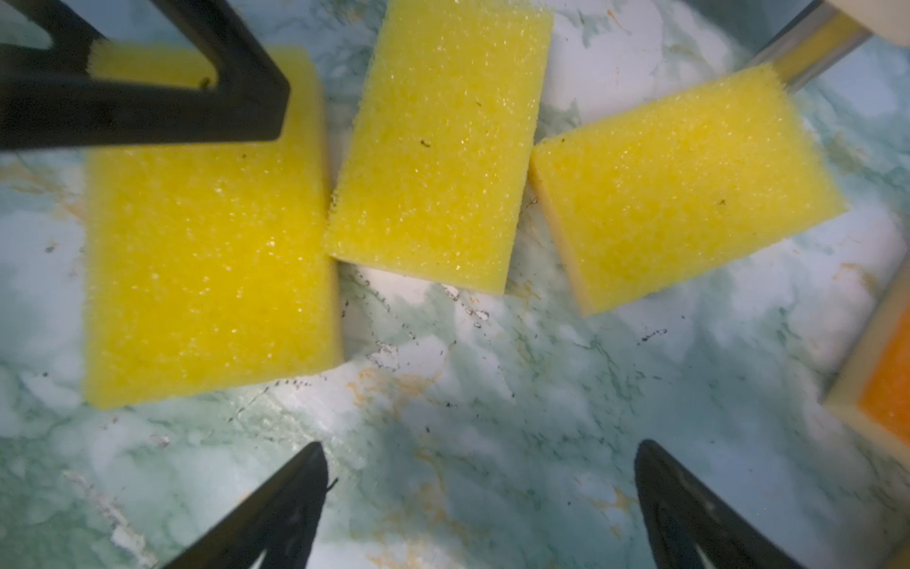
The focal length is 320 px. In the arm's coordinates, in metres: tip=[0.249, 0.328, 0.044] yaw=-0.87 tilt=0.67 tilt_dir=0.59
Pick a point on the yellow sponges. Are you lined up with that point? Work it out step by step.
Yellow sponges: at (206, 255)
Where the gripper would land if lowered vertically: (469, 428)
Gap right in the image: about -0.092 m
Gap up in the image: about 0.058 m
Image right, in the arm's axes = (cos(yaw), sin(yaw)) = (cos(-0.87), sin(-0.87)) = (0.645, -0.764)
Image up, in the arm's axes = (-sin(yaw), cos(yaw)) = (0.764, 0.645)
Move = gap right * image right + gap up * image up = -0.092 * (0.645, -0.764) + 0.058 * (0.764, 0.645) = (-0.015, 0.108) m
Goal = tip + move = (0.249, 0.328) + (-0.015, 0.108) = (0.234, 0.436) m
Distance to move = sqrt((-0.015)^2 + 0.108^2) = 0.109 m
Lined up (within 0.02 m)? 0.109 >= 0.02, so no
